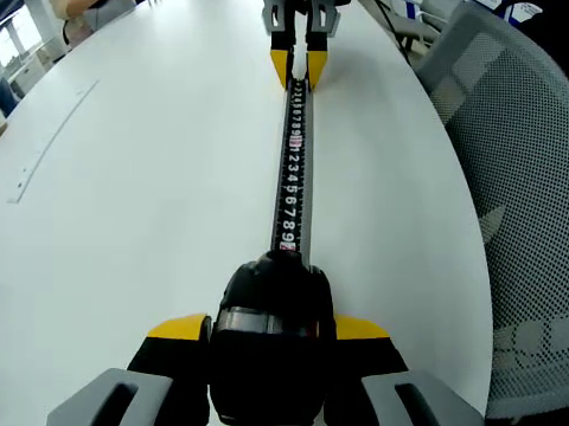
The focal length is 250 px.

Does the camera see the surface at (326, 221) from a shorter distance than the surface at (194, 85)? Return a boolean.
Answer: True
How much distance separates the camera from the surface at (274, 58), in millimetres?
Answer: 247 millimetres
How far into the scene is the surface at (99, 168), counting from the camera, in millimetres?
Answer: 233 millimetres
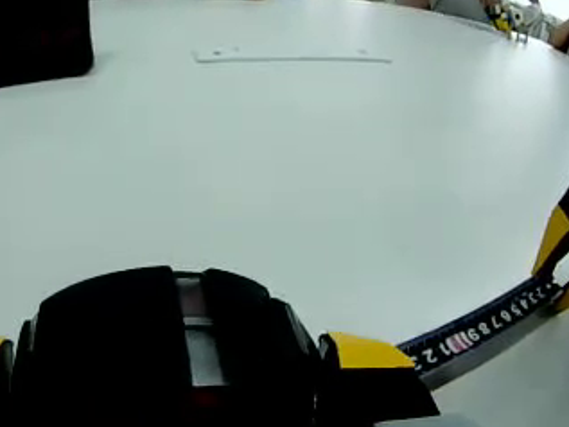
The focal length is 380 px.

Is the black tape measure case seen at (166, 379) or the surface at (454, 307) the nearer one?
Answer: The black tape measure case seen at (166, 379)
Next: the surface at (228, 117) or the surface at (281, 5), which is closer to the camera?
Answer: The surface at (228, 117)
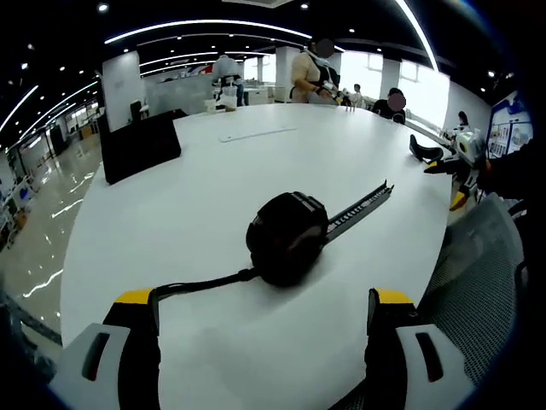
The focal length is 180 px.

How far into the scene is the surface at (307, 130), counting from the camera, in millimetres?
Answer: 636 millimetres
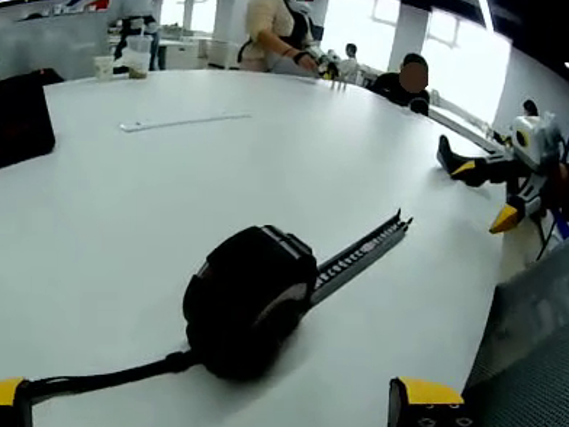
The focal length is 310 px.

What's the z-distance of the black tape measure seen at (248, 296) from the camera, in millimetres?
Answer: 146 millimetres
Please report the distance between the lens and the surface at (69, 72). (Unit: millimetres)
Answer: 814 millimetres
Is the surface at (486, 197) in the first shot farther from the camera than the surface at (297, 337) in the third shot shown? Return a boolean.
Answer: True
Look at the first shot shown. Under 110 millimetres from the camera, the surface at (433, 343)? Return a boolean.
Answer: False
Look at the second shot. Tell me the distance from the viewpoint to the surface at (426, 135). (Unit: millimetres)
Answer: 363 millimetres
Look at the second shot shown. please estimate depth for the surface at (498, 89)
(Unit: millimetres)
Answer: 554 millimetres
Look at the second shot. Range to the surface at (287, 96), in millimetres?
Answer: 387 millimetres
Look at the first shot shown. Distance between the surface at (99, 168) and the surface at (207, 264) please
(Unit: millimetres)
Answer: 190 millimetres
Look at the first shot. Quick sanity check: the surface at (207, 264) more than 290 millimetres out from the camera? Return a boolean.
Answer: False
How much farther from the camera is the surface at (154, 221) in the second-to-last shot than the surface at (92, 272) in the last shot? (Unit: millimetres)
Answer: 37 millimetres
